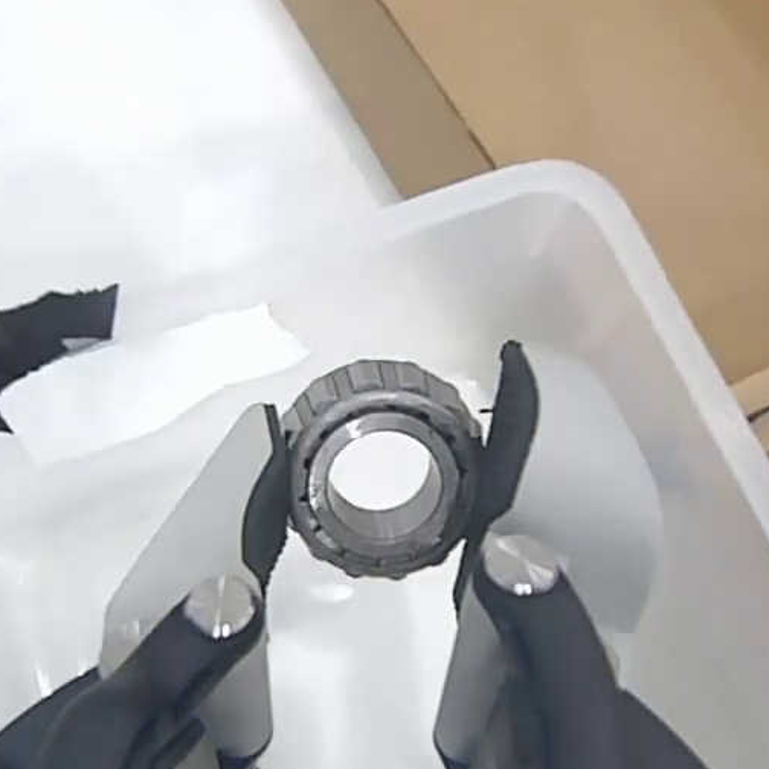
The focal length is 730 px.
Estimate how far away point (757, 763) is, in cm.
17.0
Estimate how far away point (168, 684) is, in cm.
7.9
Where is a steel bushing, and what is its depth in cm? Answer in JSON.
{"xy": [366, 395], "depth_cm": 12.5}
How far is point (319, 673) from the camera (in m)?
0.220
